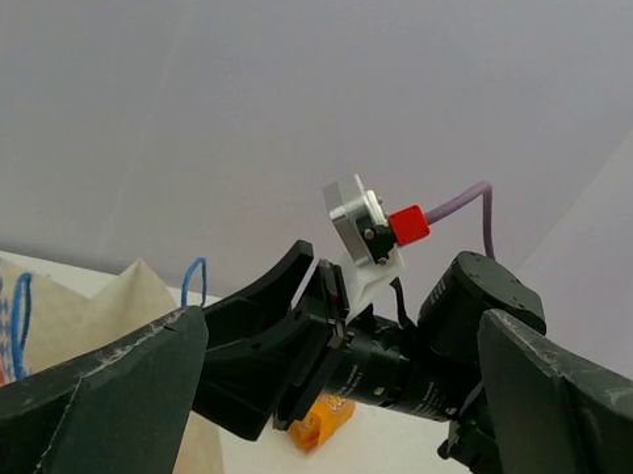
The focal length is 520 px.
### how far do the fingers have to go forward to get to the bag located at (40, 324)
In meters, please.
Still 0.151 m.

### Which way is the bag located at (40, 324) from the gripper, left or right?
I'm going with left.

